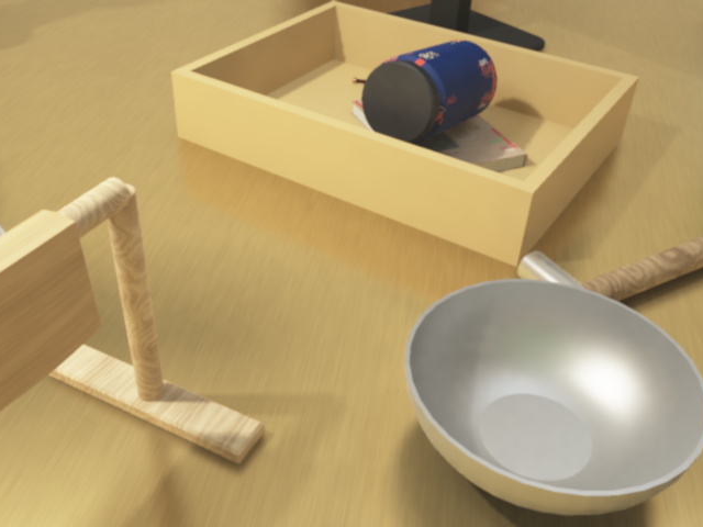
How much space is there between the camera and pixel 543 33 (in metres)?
1.14

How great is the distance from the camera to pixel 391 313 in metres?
0.60

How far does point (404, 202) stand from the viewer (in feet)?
2.28

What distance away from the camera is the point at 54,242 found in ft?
1.19

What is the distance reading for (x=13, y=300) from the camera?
348mm

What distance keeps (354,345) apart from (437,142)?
31.2 cm

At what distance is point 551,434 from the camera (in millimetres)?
505

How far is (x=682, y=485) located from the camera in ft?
1.58

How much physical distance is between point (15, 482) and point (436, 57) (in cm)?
51.6

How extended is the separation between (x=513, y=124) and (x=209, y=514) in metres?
0.60

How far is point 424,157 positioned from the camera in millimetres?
658

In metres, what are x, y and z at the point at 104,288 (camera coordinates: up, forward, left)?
(-0.020, 0.611, 0.201)

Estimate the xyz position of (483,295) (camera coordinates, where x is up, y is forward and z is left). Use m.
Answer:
(-0.023, 0.538, -0.094)

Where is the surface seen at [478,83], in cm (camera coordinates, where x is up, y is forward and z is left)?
(18.3, 76.9, -12.9)

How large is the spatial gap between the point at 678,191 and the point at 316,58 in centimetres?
47.1

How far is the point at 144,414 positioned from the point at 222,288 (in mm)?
149

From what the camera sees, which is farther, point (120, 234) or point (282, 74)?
point (282, 74)

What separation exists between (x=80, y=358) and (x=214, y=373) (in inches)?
3.72

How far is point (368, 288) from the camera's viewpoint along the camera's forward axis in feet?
2.06
